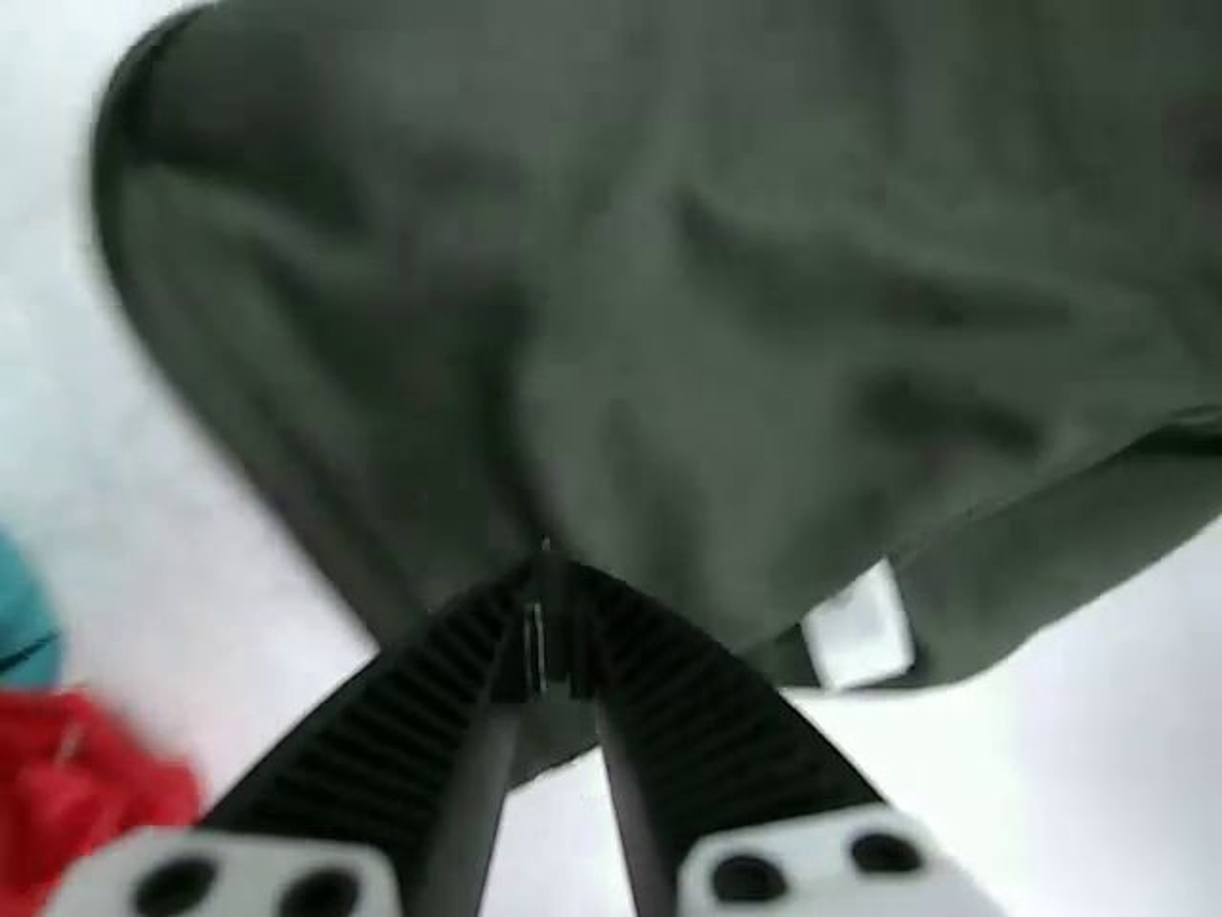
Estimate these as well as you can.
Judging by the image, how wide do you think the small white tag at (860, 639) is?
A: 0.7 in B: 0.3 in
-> A
